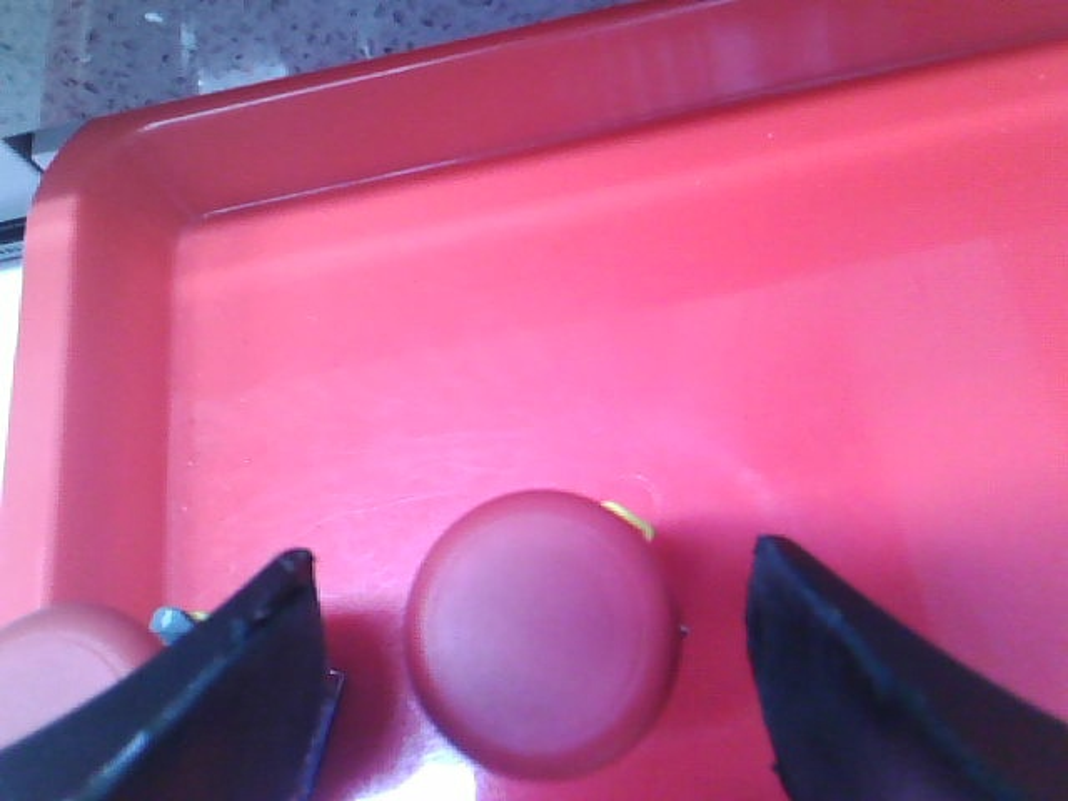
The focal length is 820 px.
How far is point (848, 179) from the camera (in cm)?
21.7
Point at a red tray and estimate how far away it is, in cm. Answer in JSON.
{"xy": [339, 307], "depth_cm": 22.3}
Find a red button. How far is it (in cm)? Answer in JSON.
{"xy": [543, 626], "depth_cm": 11.1}
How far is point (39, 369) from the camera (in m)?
0.194
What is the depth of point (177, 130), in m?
0.209
